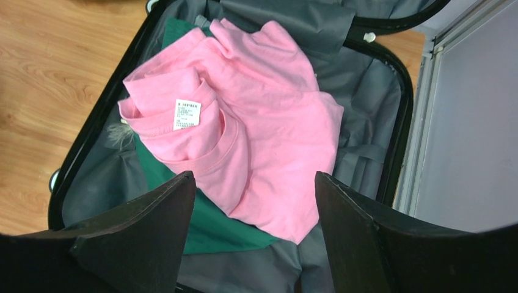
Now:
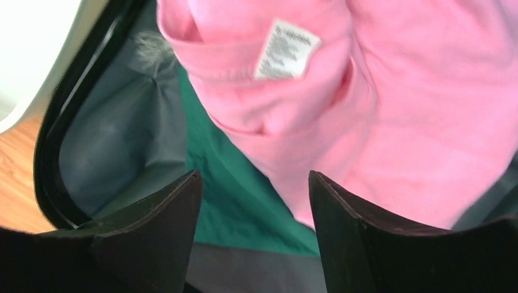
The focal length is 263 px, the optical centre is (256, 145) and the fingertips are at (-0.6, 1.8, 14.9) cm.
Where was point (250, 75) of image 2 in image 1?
[171, 128]
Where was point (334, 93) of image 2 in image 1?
[220, 128]
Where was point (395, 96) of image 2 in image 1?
[255, 123]
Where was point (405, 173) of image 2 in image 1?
[282, 166]
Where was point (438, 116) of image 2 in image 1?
[282, 128]
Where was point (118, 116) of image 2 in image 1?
[98, 181]
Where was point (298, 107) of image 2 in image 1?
[202, 139]
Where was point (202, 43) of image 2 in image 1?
[143, 117]
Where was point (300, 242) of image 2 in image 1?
[241, 238]
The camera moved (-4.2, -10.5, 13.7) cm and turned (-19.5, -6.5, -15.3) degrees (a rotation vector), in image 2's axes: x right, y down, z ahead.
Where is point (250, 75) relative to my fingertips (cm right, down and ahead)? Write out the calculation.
Same point in image 1: (171, 128)
Lens distortion: small
With the camera's turn undone = (171, 128) rotated by (19.5, 6.5, 15.3) degrees = (217, 15)
Shift in y = 15 - 75 = -60 px
Pixels from centre = 15 - 145 = -130 px
Depth = (focal length * move down - pixels from centre * move ahead) / shift = (263 * (-10.5) - (-130) * 13.7) / (-60) = (-2761.5 - (-1781)) / (-60) = -980.5 / (-60) = 16.3 cm
Right of the camera = (x - centre x) * depth / focal length = (250 - 256) * 16.3 / 263 = -0.4 cm
Down from the camera = (y - centre y) * depth / focal length = (75 - 145) * 16.3 / 263 = -4.3 cm
From the fingertips = (right, down, depth) - fingertips = (-0.4, -4.3, 16.3) - (-0.6, 1.8, 14.9) = (0.2, -6.1, 1.4) cm
Between the fingers? no
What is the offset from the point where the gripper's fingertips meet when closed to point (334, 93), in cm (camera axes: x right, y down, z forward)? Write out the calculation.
Same point in image 1: (220, 128)
Lens distortion: small
With the camera's turn undone = (220, 128) rotated by (19.5, 6.5, 15.3) degrees = (267, 28)
Shift in x = 267 - 334 = -67 px
Pixels from centre = 267 - 256 = 11 px
Depth = (focal length * move right - pixels from centre * move ahead) / shift = (263 * (-4.2) - 11 * 13.7) / (-67) = (-1104.6 - 150.7) / (-67) = -1255.3 / (-67) = 18.7 cm
Right of the camera = (x - centre x) * depth / focal length = (334 - 256) * 18.7 / 263 = 5.5 cm
Down from the camera = (y - centre y) * depth / focal length = (93 - 145) * 18.7 / 263 = -3.7 cm
From the fingertips = (right, down, depth) - fingertips = (5.5, -3.7, 18.7) - (-0.6, 1.8, 14.9) = (6.1, -5.5, 3.8) cm
Between the fingers? no
